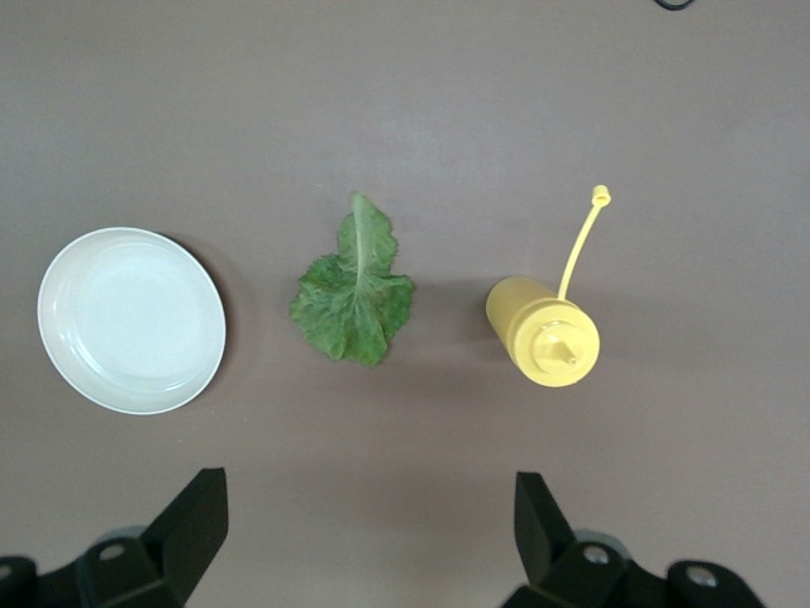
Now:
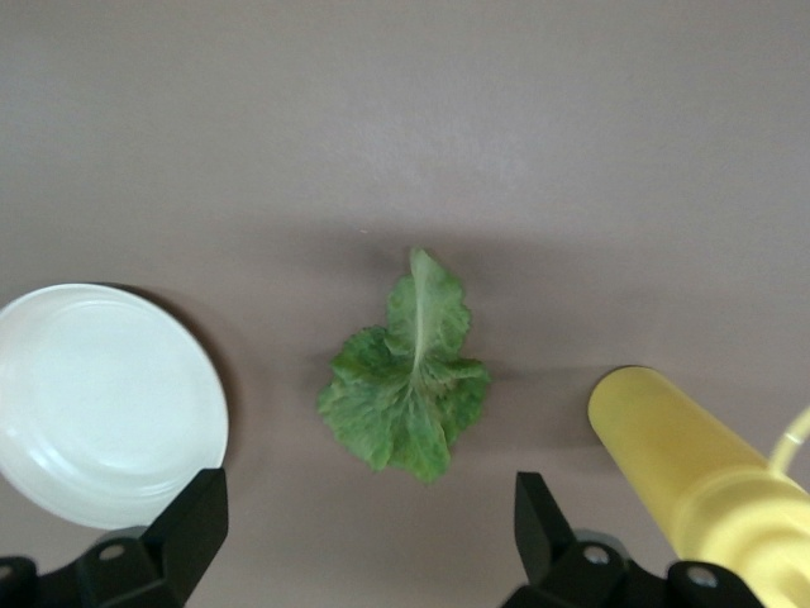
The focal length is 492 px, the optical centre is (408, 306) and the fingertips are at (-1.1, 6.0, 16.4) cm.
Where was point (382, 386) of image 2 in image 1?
[336, 294]
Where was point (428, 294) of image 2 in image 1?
[364, 224]
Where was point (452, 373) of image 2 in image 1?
[384, 281]
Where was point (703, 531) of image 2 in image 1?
[514, 333]
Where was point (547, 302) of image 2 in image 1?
[451, 231]
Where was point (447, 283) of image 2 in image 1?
[377, 216]
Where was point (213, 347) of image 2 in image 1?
[215, 275]
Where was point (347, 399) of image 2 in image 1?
[311, 306]
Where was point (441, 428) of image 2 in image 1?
[379, 324]
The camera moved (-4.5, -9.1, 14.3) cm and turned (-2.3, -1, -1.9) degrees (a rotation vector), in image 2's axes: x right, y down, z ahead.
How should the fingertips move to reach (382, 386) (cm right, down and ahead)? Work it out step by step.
Same point in image 1: (336, 294)
Lens distortion: small
With the camera's turn undone = (336, 294) rotated by (2.3, 1, 1.9) degrees = (345, 272)
Shift in y = 272 − 386 = -114 px
Pixels from centre = 272 − 306 = -34 px
Depth = (focal length × move down − pixels from centre × move ahead) ÷ shift = (492 × (-9.1) − (-34) × 14.3) ÷ (-114) = (-4477.2 − (-486.2)) ÷ (-114) = -3991 ÷ (-114) = 35.0 cm
Right of the camera = (x − centre x) × depth ÷ focal length = (382 − 408) × 35.0 ÷ 492 = -1.8 cm
Down from the camera = (y − centre y) × depth ÷ focal length = (386 − 306) × 35.0 ÷ 492 = 5.7 cm
From the fingertips = (right, down, depth) − fingertips = (-1.8, 5.7, 35.0) − (-1.1, 6.0, 16.4) = (-0.7, -0.3, 18.6) cm
If I closed now, would that point be between the fingertips? no
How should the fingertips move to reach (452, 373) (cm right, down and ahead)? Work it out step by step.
Same point in image 1: (384, 281)
Lens distortion: small
With the camera's turn undone = (384, 281) rotated by (2.3, 1, 1.9) degrees = (394, 261)
Shift in y = 261 − 373 = -112 px
Pixels from centre = 261 − 306 = -45 px
Depth = (focal length × move down − pixels from centre × move ahead) ÷ shift = (492 × (-9.1) − (-45) × 14.3) ÷ (-112) = (-4477.2 − (-643.5)) ÷ (-112) = -3833.7 ÷ (-112) = 34.2 cm
Right of the camera = (x − centre x) × depth ÷ focal length = (452 − 408) × 34.2 ÷ 492 = 3.1 cm
Down from the camera = (y − centre y) × depth ÷ focal length = (373 − 306) × 34.2 ÷ 492 = 4.7 cm
From the fingertips = (right, down, depth) − fingertips = (3.1, 4.7, 34.2) − (-1.1, 6.0, 16.4) = (4.2, -1.3, 17.8) cm
If I closed now, would that point be between the fingertips? no
